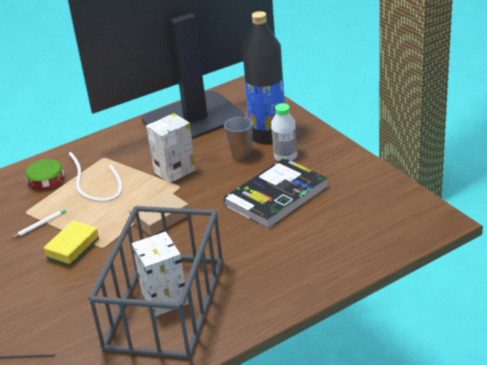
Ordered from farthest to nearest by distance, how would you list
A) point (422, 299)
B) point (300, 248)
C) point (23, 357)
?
1. point (422, 299)
2. point (300, 248)
3. point (23, 357)

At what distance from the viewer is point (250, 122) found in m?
2.021

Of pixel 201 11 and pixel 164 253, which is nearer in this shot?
pixel 164 253

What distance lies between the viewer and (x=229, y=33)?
214.8 centimetres

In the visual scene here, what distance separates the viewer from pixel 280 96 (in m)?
2.034

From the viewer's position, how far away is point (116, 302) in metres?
1.496

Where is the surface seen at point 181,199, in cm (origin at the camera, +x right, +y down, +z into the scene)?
(-13.1, 3.6, 188.1)

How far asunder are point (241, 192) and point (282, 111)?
21.0 centimetres

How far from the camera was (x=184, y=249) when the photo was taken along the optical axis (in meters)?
1.795

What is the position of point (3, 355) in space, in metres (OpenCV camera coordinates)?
(-0.430, 0.310, 1.592)

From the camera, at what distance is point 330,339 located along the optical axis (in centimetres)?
266.2

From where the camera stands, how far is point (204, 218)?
187.5cm

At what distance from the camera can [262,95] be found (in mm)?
2013

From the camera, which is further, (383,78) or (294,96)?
(294,96)

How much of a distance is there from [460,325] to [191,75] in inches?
46.04

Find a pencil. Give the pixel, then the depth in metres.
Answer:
(39,223), 1.893 metres

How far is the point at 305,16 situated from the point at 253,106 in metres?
2.596

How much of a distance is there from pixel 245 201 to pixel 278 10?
114.44 inches
